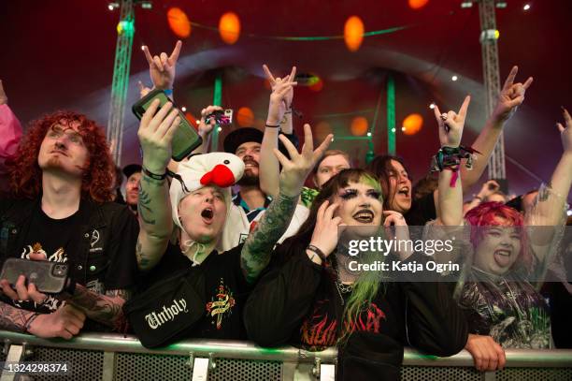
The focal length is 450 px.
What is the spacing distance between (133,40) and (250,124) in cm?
290

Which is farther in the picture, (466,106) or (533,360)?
(466,106)

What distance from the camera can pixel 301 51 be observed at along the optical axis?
28.8ft

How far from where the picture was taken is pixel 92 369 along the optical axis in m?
1.47

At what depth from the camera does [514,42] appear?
22.2 ft

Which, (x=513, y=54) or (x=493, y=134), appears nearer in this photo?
(x=493, y=134)

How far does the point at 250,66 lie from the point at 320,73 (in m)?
1.41

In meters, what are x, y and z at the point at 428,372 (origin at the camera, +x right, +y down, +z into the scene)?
(0.45, 0.57, 1.42)

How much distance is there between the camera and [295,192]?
4.98ft

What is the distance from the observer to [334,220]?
161 cm

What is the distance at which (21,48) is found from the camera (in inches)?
238

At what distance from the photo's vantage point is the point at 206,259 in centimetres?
178

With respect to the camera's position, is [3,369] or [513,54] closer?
[3,369]

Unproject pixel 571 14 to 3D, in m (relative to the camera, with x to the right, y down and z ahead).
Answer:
(3.66, -2.25, 5.82)

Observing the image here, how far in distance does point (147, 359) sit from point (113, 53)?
690 cm

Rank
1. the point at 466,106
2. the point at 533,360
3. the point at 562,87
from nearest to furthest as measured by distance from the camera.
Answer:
the point at 533,360
the point at 466,106
the point at 562,87

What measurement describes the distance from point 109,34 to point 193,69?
1.97 meters

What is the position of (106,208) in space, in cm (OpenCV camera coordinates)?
(-80, 8, 201)

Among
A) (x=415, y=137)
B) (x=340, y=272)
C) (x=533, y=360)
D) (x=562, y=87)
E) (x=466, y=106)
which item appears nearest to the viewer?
(x=533, y=360)

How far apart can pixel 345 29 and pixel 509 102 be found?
653 centimetres

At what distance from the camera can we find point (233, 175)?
2.02 m

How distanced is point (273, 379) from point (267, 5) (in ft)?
24.3

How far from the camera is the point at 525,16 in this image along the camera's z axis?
21.4 ft
